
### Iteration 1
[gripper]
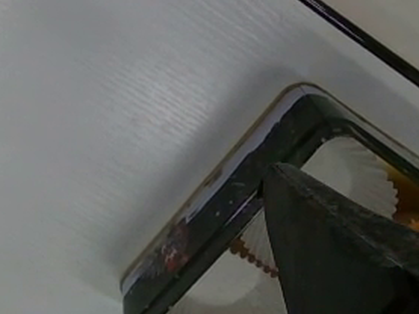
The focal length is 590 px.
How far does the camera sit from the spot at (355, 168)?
12.3 inches

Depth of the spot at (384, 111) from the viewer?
12.8 inches

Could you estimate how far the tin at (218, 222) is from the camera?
11.6 inches

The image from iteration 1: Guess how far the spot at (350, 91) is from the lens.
12.4 inches

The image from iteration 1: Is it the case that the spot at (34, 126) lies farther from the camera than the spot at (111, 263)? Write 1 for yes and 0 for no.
0


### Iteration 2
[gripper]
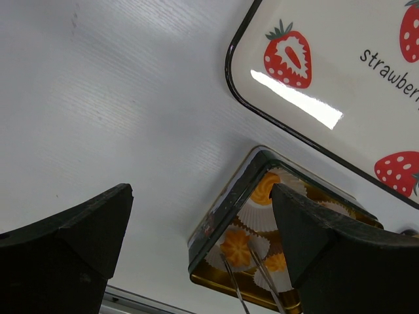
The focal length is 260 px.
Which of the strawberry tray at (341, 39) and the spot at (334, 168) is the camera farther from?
the spot at (334, 168)

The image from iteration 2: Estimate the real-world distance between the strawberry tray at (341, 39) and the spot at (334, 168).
5.7 inches

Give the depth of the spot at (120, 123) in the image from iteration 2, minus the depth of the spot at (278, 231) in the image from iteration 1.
4.8 inches

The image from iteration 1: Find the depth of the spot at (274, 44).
11.6 inches

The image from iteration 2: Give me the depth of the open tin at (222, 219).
10.7 inches

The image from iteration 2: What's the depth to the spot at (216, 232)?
10.8 inches

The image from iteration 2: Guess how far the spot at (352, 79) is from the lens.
10.5 inches

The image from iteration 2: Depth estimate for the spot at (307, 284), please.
3.9 inches

